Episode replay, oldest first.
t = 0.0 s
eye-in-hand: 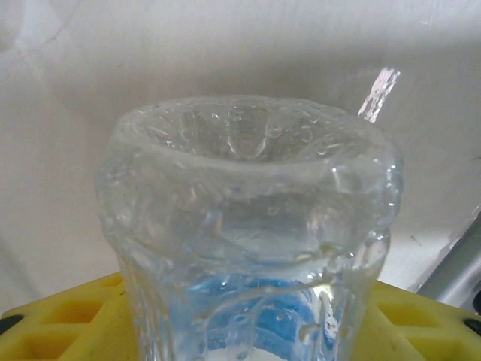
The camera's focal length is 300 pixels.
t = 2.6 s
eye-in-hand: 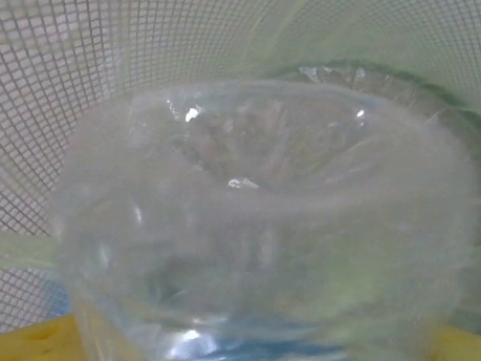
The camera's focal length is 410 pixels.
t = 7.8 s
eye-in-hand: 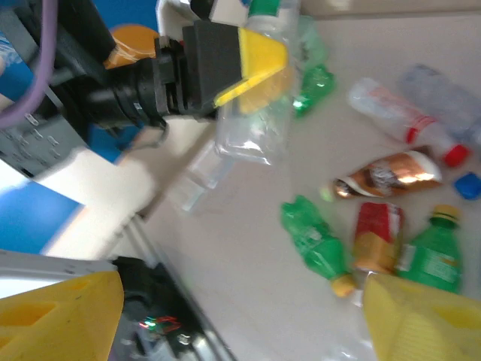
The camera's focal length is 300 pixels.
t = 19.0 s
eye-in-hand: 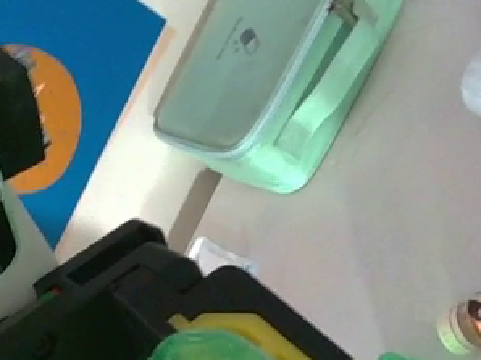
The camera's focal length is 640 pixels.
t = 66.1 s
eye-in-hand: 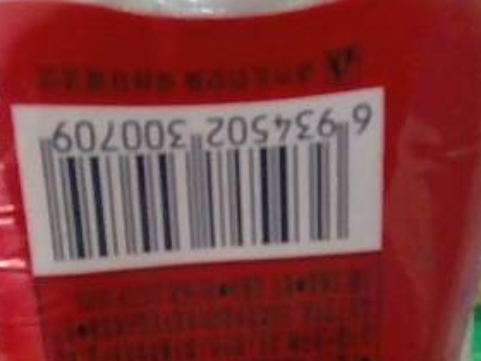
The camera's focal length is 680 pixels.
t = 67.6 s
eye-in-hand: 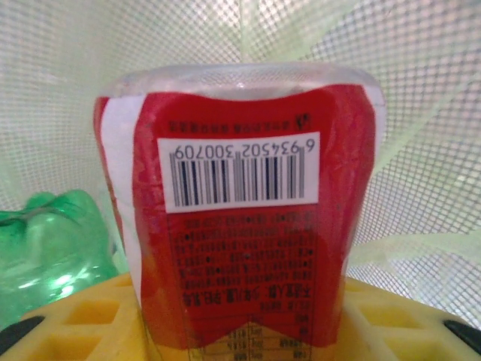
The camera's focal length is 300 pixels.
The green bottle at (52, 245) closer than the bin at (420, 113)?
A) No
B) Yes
A
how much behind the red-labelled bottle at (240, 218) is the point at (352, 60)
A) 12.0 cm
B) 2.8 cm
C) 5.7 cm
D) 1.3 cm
C
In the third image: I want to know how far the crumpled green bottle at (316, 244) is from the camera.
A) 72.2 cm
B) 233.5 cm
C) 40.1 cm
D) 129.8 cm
C
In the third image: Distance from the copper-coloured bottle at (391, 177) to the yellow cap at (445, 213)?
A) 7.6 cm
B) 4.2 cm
A
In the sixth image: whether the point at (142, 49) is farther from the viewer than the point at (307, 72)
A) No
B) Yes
B
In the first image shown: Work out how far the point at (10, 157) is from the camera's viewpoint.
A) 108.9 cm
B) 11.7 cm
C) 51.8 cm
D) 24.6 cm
B
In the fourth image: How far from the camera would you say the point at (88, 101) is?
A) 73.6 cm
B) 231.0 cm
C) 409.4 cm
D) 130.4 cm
A
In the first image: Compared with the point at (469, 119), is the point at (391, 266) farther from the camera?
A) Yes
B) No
A
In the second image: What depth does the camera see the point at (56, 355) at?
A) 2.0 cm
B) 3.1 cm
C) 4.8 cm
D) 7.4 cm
D
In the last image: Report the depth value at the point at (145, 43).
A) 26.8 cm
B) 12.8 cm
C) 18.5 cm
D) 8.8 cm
B
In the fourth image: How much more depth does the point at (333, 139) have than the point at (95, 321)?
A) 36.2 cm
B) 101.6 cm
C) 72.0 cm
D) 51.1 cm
D
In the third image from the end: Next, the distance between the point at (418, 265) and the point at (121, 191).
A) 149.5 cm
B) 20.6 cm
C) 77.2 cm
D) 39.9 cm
D
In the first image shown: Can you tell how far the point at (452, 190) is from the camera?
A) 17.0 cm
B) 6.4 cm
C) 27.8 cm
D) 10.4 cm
D
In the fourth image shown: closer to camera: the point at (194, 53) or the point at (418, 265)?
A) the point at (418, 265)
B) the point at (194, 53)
A
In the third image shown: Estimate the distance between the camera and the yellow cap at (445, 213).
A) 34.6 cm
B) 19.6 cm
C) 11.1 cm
A
